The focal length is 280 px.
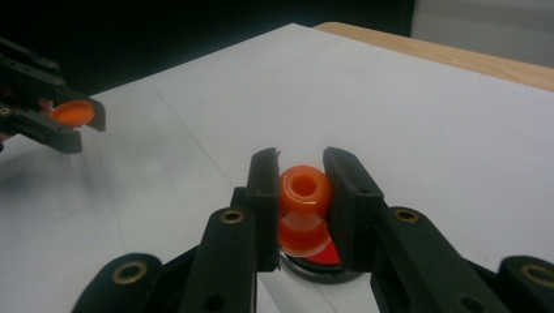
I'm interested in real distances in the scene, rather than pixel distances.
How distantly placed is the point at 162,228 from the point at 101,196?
0.083 metres

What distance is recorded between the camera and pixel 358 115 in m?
0.287

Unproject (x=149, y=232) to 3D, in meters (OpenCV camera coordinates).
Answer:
(-0.095, 0.057, 0.213)

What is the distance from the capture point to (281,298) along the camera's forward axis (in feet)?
0.530

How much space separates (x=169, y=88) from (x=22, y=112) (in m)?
0.210

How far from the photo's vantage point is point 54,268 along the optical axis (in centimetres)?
20.1

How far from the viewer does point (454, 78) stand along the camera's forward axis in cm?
31.5

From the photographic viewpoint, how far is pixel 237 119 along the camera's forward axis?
316mm

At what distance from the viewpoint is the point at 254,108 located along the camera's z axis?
1.078 feet

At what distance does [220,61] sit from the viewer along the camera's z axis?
44.5 cm

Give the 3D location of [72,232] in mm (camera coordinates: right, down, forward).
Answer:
(-162, 60, 224)

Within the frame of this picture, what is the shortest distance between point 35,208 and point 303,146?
0.247 metres

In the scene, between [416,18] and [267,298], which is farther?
[416,18]

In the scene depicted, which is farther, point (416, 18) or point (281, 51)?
point (416, 18)

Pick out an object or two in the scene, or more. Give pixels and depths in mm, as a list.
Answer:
- orange stamp [303,208]: 88 mm

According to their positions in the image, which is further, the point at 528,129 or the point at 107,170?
the point at 107,170

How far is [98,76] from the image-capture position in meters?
0.492

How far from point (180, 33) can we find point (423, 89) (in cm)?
46.7
